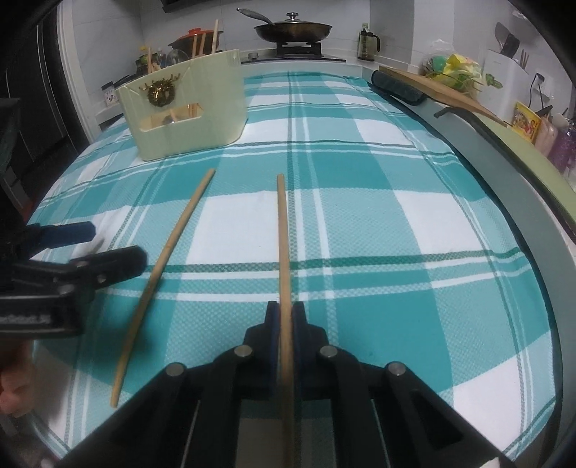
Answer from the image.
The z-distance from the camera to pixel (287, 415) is 9 cm.
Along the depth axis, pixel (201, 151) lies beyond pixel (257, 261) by 10 cm.
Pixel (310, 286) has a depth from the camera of 14 cm.
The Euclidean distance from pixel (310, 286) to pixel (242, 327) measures 5 cm.
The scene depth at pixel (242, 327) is 12 cm.
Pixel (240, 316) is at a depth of 13 cm.
